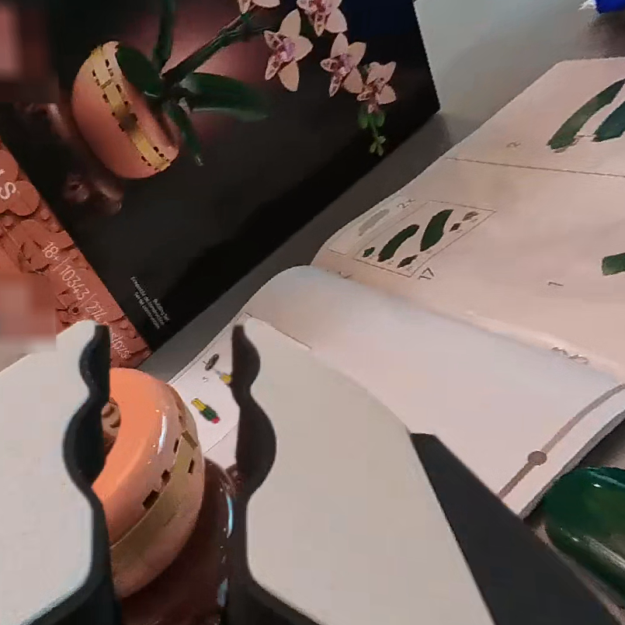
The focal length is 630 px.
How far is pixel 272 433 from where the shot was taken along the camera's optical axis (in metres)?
0.09

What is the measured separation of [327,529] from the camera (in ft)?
0.26

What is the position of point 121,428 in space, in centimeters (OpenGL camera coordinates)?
(-5.8, -3.5, -17.5)

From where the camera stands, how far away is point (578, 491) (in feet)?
0.62

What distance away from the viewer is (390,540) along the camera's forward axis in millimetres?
78

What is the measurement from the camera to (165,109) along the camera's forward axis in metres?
0.31

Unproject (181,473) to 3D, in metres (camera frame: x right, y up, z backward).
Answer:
(-0.039, -0.047, -0.173)

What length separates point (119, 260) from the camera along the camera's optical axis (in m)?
0.31

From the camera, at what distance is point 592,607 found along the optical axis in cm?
7.5

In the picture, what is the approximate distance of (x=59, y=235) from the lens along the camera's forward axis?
0.29 meters

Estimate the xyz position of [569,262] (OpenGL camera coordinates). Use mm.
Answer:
(94, 17, -278)

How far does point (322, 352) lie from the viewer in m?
0.28
